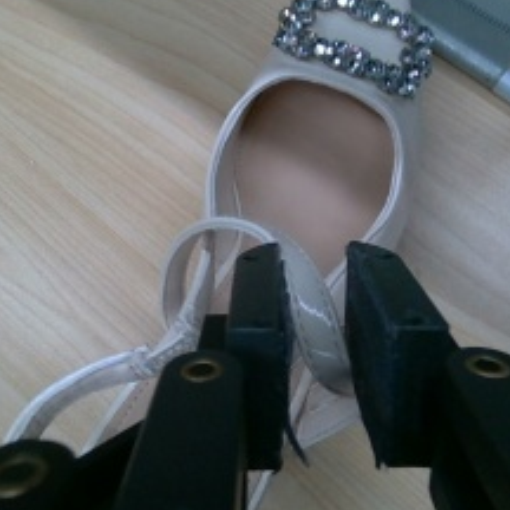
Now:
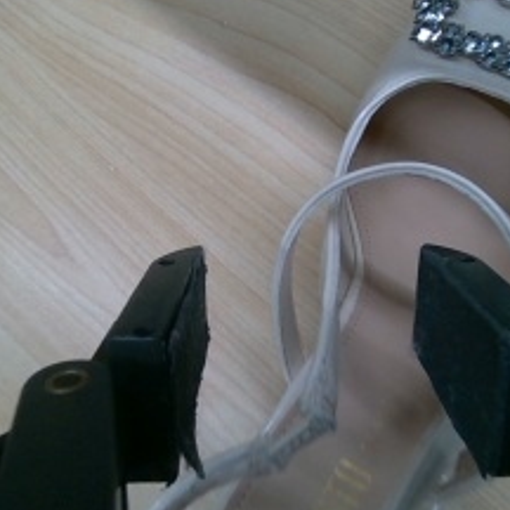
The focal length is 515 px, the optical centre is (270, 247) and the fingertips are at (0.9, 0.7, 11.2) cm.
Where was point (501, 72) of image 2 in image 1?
[346, 71]
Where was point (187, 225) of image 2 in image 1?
[98, 211]
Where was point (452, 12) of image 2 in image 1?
[310, 23]
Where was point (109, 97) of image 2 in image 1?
[30, 100]
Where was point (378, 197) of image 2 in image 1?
[262, 177]
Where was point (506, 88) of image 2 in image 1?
[351, 84]
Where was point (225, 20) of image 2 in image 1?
[135, 32]
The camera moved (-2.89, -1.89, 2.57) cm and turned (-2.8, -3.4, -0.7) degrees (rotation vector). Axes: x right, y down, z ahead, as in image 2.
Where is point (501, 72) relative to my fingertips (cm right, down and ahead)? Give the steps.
Same point in image 1: (346, 71)
Lens distortion: small
Without the rotation = (346, 71) rotated by (2.8, 3.4, 0.7) degrees = (382, 41)
Shift in x = 382 - 501 = -119 px
Pixels from centre = 382 - 270 = 112 px
Depth = (focal length * move right - pixels from centre * move ahead) / shift = (515 * (-2.89) - 112 * 2.57) / (-119) = (-1488.35 - 287.84) / (-119) = -1776.19 / (-119) = 14.9 cm
Right of the camera = (x - centre x) * depth / focal length = (501 - 270) * 14.9 / 515 = 6.7 cm
Down from the camera = (y - centre y) * depth / focal length = (72 - 247) * 14.9 / 515 = -5.1 cm
From the fingertips = (right, down, depth) - fingertips = (6.7, -5.1, 14.9) - (0.9, 0.7, 11.2) = (5.8, -5.8, 3.7) cm
If I closed now, would that point be between the fingertips? no
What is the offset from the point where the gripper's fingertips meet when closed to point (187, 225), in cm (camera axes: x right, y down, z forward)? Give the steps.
Same point in image 1: (98, 211)
Lens distortion: small
Without the rotation = (98, 211) rotated by (2.8, 3.4, 0.7) degrees = (131, 185)
Shift in x = 131 - 187 = -56 px
Pixels from centre = 131 - 270 = -139 px
Depth = (focal length * move right - pixels from centre * move ahead) / shift = (515 * (-2.89) - (-139) * 2.57) / (-56) = (-1488.35 - (-357.23)) / (-56) = -1131.12 / (-56) = 20.2 cm
Right of the camera = (x - centre x) * depth / focal length = (187 - 270) * 20.2 / 515 = -3.3 cm
Down from the camera = (y - centre y) * depth / focal length = (225 - 247) * 20.2 / 515 = -0.9 cm
From the fingertips = (right, down, depth) - fingertips = (-3.3, -0.9, 20.2) - (0.9, 0.7, 11.2) = (-4.2, -1.6, 9.0) cm
If I closed now, would that point be between the fingertips? no
